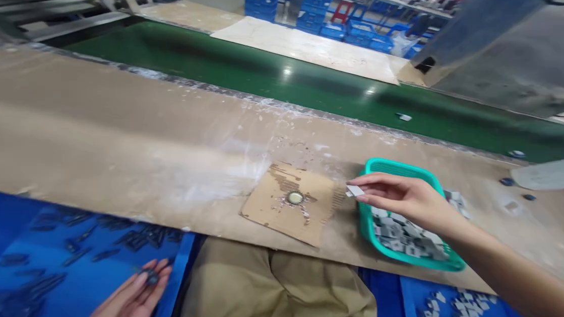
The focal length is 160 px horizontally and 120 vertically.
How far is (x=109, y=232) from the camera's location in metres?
0.396

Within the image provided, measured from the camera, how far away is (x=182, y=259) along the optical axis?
12.49 inches

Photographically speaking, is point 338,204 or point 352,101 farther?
point 352,101

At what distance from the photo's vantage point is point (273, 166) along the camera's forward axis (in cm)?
33.5

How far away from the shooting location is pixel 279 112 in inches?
16.65

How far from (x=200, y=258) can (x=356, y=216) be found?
346mm

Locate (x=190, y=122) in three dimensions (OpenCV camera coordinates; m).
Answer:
(-0.204, -0.107, 0.345)

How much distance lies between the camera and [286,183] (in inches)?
12.54

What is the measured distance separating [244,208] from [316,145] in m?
0.239

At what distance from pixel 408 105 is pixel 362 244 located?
2.026ft

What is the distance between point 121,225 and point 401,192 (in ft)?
2.001

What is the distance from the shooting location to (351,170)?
0.377 metres

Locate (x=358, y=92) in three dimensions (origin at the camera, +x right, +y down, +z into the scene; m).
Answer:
(0.267, -0.309, 0.549)

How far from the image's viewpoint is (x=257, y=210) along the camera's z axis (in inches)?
11.21

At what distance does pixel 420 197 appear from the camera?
206mm

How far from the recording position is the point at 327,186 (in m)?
0.331

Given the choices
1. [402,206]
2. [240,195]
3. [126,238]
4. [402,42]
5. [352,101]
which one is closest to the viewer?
[402,206]

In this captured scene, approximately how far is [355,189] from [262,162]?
0.599ft

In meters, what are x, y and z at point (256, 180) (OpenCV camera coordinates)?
(-0.050, 0.055, 0.313)

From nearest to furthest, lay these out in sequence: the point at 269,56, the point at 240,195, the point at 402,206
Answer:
the point at 402,206 → the point at 240,195 → the point at 269,56

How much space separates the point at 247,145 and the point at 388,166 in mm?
299

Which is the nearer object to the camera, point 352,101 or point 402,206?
point 402,206

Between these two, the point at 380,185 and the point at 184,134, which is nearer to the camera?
the point at 380,185
